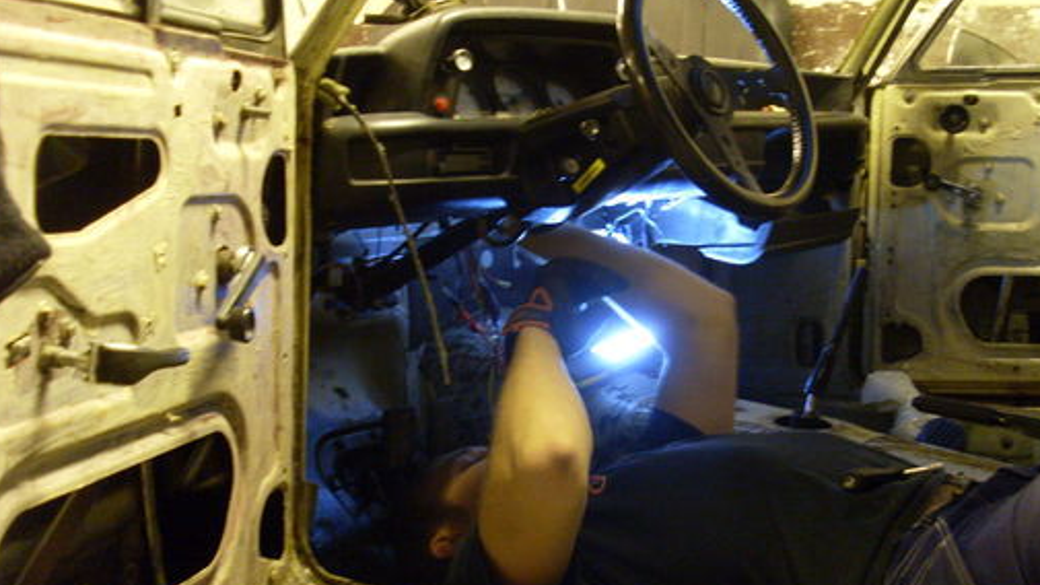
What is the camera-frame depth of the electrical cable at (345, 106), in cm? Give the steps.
Opposite edges: (323, 77), (451, 374)
Real size across the view ≈ 36.5 cm
Size in the image = √((451 − 323)² + (374 − 77)²) = 323 px
Focal length ≈ 1450 px
Depth = focal length × real size ÷ size in the image = 1450 × 36.5 ÷ 323 = 163.9 cm
